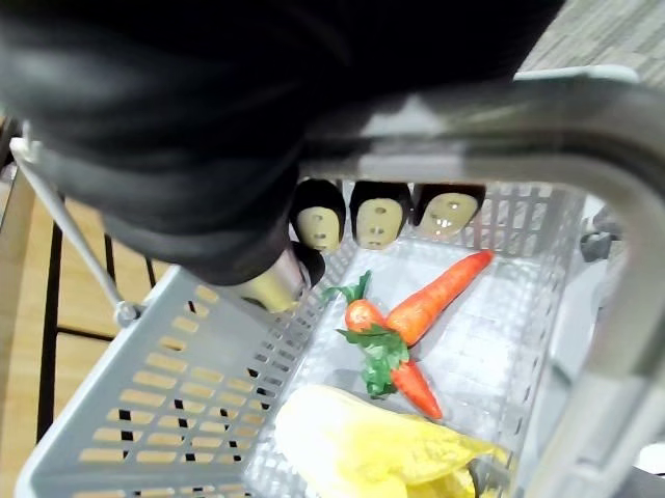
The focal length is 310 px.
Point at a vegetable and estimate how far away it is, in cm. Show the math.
Position in the image: (414, 315)
Endpoints: (398, 332), (468, 256)
Span in the image = sqrt((468 - 398)^2 + (332 - 256)^2) = 103 px
Real span: about 10.5 cm
Distance = focal length * real span / span in the image = 310 * 10.5 / 103 = 31.6 cm
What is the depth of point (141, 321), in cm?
21.3
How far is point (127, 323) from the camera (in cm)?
21.1
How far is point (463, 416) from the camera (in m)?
0.27
